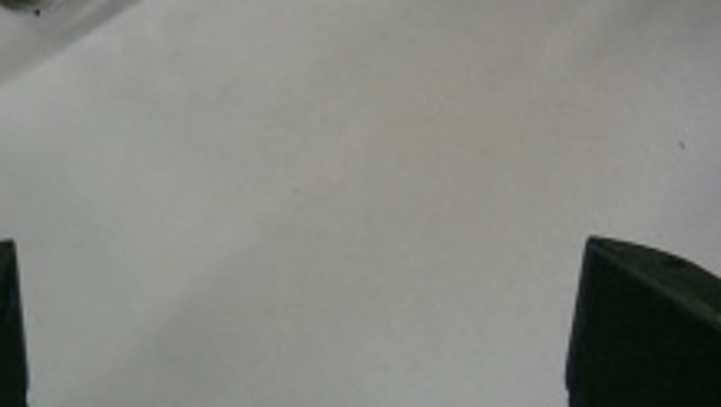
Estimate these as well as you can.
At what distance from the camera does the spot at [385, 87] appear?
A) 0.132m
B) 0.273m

B

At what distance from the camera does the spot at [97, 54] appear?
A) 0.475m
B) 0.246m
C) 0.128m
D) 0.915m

B

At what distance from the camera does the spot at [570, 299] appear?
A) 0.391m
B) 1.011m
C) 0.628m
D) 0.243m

D

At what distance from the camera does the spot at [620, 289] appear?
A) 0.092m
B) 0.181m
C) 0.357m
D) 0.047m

A

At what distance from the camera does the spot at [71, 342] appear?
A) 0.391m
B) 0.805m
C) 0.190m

C

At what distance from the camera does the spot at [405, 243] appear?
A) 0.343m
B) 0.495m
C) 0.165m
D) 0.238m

D

